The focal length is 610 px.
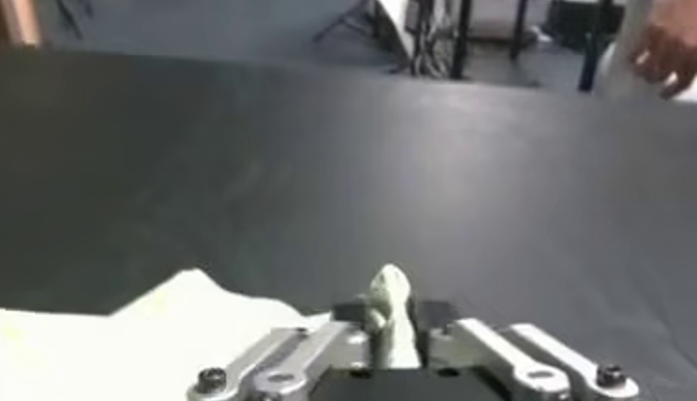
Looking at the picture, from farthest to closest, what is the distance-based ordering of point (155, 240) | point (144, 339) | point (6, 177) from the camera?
point (6, 177) > point (155, 240) > point (144, 339)

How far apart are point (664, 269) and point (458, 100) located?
0.217 meters

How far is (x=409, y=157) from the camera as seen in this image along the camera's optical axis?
386 millimetres

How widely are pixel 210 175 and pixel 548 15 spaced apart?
3.743 metres

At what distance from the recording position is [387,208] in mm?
333

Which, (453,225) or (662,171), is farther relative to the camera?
(662,171)

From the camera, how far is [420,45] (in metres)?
2.220

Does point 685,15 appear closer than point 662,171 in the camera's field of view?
No

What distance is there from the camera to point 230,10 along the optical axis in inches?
151.30

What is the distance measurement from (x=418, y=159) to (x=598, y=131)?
0.148 meters

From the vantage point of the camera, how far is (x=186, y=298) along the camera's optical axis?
0.267 metres

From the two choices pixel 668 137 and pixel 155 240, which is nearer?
pixel 155 240

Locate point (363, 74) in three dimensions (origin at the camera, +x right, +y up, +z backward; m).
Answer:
(0.013, 0.106, -0.506)

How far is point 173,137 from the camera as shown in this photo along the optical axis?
0.393 metres

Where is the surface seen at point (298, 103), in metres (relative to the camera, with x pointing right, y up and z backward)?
(-0.037, 0.072, -0.450)

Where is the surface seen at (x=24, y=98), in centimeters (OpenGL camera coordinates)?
(-23.1, 7.3, -43.3)

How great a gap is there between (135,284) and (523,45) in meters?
3.512

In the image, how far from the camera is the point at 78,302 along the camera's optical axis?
0.259 meters

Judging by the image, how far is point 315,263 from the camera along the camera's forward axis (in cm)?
28.9

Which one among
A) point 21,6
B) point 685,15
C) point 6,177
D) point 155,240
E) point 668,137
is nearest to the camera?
point 155,240

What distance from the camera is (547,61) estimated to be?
3.242m

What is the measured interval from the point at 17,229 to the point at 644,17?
4.949 feet

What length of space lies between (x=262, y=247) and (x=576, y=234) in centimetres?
16.5
